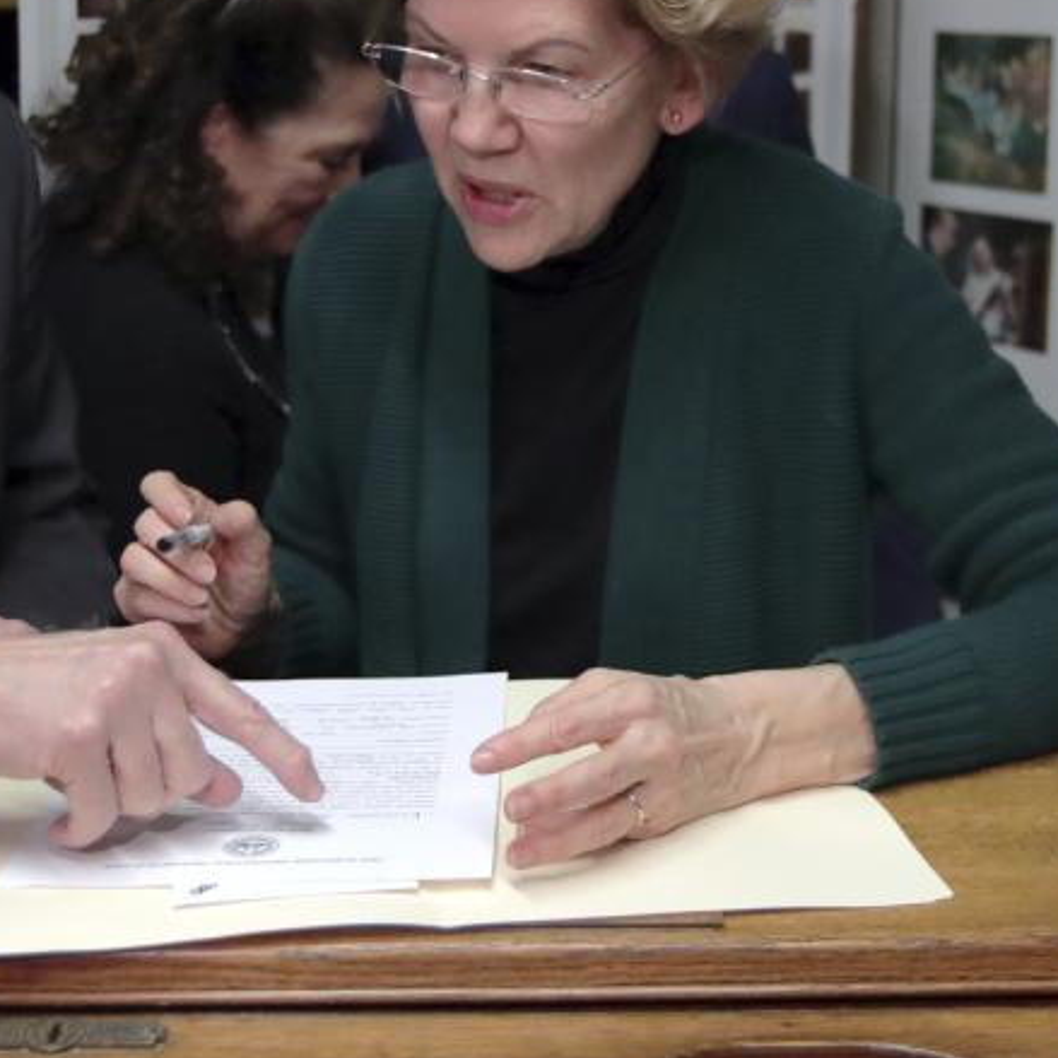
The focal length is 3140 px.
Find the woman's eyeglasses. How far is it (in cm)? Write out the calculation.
Location: (502, 83)
Opposite edges: (362, 56), (632, 73)
Size in pixels = √((632 − 362)² + (73 − 56)²) = 271 px
True size ≈ 12.5 cm
Distance = focal length × true size ÷ size in pixels = 3140 × 12.5 ÷ 271 = 144.8 cm
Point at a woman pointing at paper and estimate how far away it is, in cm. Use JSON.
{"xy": [647, 384], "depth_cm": 148.5}
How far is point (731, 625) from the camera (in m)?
1.47
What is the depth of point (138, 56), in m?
2.13
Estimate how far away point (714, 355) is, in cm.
148.1
